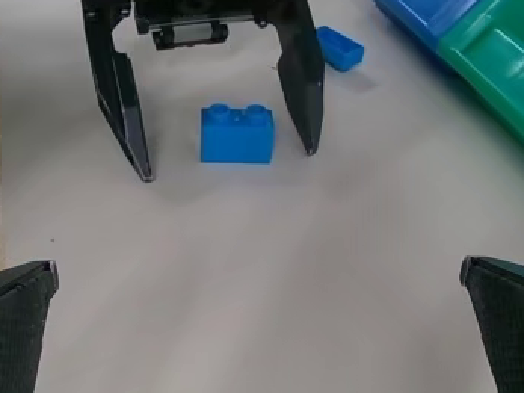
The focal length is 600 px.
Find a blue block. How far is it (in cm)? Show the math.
Location: (234, 136)
Edge pixels: (201, 133), (273, 135)
Size in the image = √((273 − 201)² + (135 − 133)²) = 72 px
Real size ≈ 3.1 cm
Distance from the camera = focal length × real size ÷ size in the image = 600 × 3.1 ÷ 72 = 25.8 cm
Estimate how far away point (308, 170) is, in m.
0.266
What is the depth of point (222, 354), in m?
0.198
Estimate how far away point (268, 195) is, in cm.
25.3
